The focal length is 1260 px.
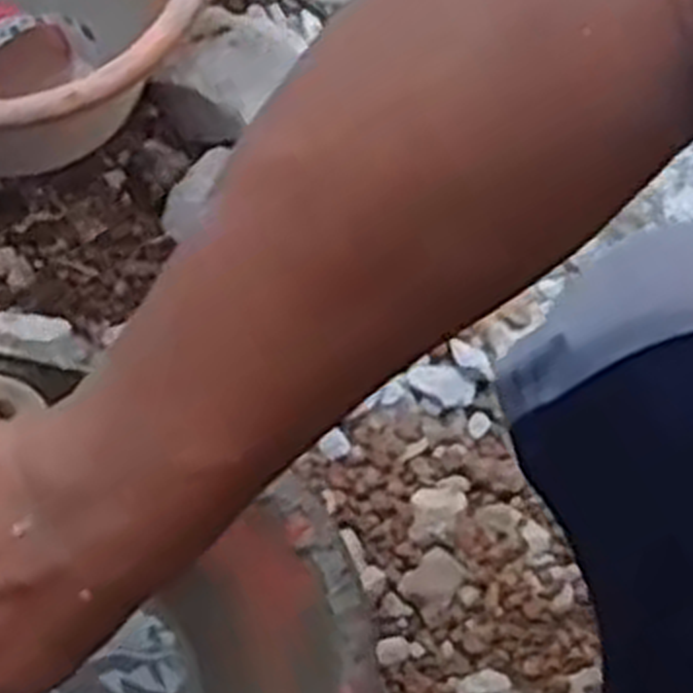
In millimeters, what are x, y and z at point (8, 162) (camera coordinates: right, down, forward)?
(-223, -121, 813)

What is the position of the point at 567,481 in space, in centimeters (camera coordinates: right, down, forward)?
(7.3, 4.5, 42.7)

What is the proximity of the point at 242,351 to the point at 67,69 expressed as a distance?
0.512 meters

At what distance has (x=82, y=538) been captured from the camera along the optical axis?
14.17 inches

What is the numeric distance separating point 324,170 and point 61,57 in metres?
0.536

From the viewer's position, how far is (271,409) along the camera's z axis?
33.5cm

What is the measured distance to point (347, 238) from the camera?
0.307m

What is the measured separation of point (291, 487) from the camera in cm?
60.4

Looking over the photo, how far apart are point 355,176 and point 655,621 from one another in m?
0.207

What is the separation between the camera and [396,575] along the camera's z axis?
74.4 centimetres

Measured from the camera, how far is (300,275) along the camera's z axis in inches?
12.37

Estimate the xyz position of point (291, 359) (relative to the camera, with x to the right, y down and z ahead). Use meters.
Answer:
(-0.015, 0.003, 0.326)

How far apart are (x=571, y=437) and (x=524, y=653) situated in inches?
13.89

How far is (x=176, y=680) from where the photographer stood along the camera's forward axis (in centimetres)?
66.8

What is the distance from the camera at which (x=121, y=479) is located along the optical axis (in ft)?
1.158

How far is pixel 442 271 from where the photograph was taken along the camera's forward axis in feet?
0.989
